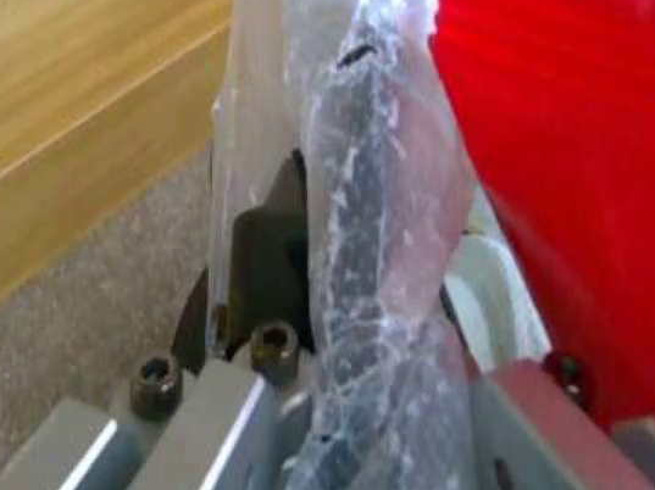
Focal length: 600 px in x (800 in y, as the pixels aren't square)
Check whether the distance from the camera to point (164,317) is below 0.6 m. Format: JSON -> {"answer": true}
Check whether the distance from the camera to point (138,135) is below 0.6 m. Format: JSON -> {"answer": true}
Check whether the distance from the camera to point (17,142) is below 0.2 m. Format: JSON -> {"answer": false}
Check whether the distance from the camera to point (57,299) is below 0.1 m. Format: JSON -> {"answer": false}
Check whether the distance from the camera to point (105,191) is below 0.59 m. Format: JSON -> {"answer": true}
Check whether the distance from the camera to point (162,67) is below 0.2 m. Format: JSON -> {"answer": false}
